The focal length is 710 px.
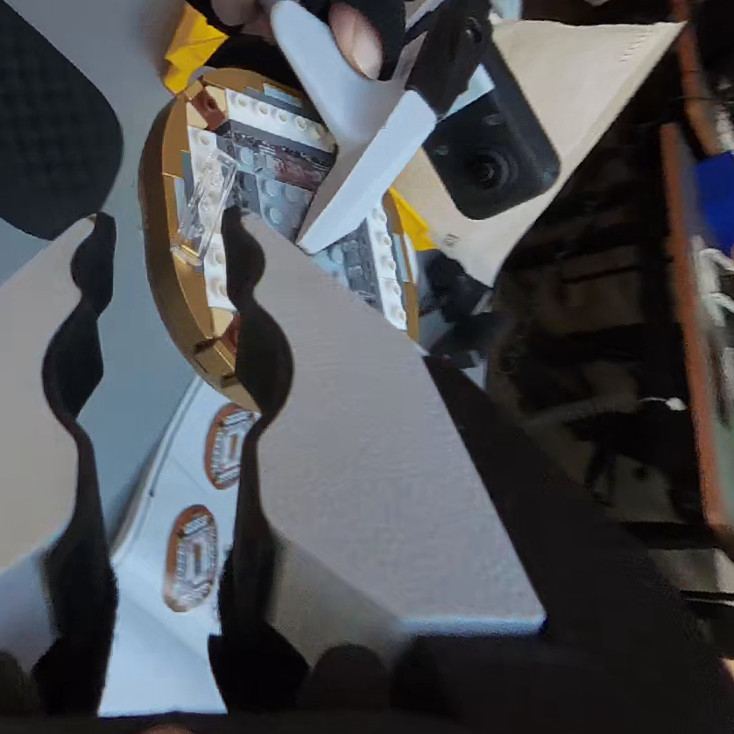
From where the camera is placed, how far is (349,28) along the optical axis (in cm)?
20.9

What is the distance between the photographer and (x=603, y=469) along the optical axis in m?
3.086

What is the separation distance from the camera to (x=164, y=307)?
16.2 centimetres

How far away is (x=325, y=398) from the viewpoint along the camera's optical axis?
3.58 inches

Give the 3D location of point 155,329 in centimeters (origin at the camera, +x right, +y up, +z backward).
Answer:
(-15.8, 2.9, -48.8)

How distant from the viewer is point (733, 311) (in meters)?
2.250

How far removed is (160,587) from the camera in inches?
17.59

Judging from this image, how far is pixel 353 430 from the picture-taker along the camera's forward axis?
0.287ft

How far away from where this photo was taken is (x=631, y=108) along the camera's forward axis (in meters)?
2.563

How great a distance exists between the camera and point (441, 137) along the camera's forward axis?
320 mm
